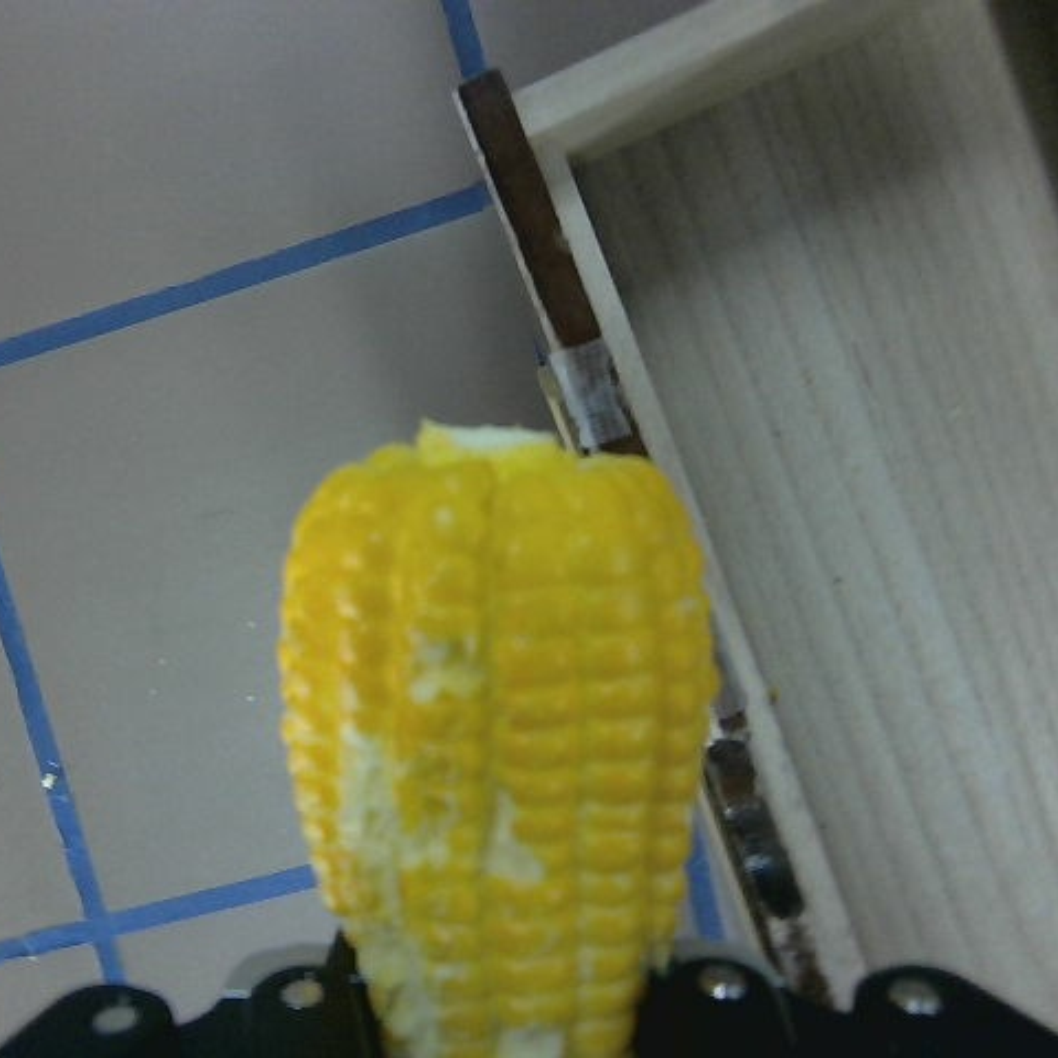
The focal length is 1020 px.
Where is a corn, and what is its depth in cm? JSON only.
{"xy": [497, 671], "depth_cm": 10.4}
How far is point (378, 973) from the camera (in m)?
0.113
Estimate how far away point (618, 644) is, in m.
0.105
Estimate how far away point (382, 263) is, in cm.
39.7
